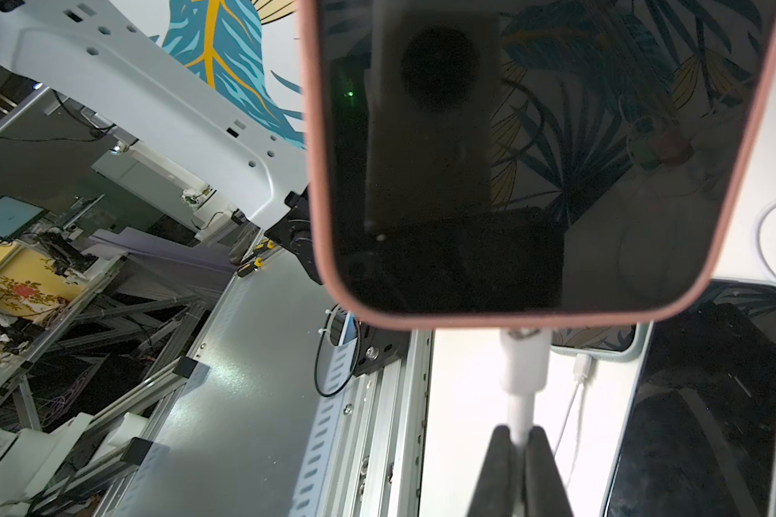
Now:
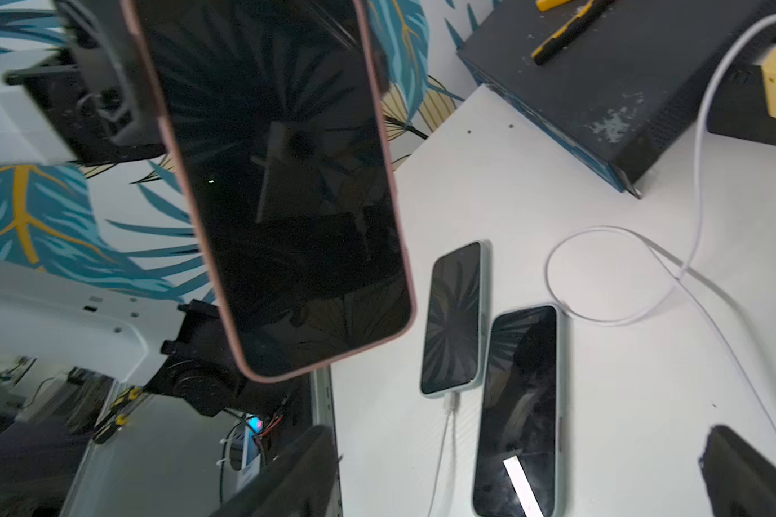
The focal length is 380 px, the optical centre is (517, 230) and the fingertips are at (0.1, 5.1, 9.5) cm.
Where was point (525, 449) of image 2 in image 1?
[707, 485]
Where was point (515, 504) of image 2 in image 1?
out of view
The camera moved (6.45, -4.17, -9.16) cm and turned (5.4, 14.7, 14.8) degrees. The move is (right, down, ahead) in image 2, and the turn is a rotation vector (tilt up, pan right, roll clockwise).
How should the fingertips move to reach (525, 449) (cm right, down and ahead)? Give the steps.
Same point in image 1: (707, 485)
Lens distortion: small
Corrected for the turn = (707, 485) rotated by (-5.4, -14.7, -14.8) degrees = (663, 464)
Shift in x = 663 − 525 = 138 px
Pixels from centre = 663 − 517 = 146 px
Depth = (focal length × move right − pixels from centre × move ahead) ÷ shift = (380 × 6.45 − 146 × (-9.16)) ÷ 138 = (2451 − (-1337.36)) ÷ 138 = 3788.36 ÷ 138 = 27.5 cm
Right of the camera ≈ 0.6 cm
Down from the camera ≈ 14.9 cm
From the fingertips = (right, down, depth) − fingertips = (0.6, 14.9, 27.5) − (0.1, 5.1, 9.5) = (0.5, 9.8, 18.0) cm
Between the fingers? no
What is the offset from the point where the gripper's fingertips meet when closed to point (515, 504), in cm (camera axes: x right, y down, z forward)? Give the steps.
Same point in image 1: out of view, so can't triangulate
Estimated depth ≈ 26.5 cm
Right of the camera ≈ -0.1 cm
Down from the camera ≈ 17.9 cm
From the fingertips = (right, down, depth) − fingertips = (-0.1, 17.9, 26.5) − (0.1, 5.1, 9.5) = (-0.2, 12.8, 17.0) cm
Between the fingers? no
